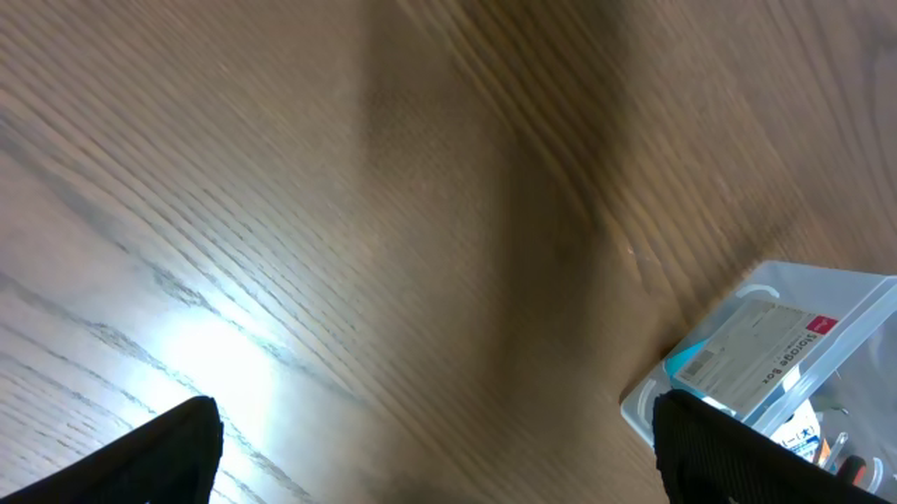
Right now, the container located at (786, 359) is 25.8 centimetres from the gripper tips.
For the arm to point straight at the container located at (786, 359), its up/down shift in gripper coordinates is 9.8 centimetres down.
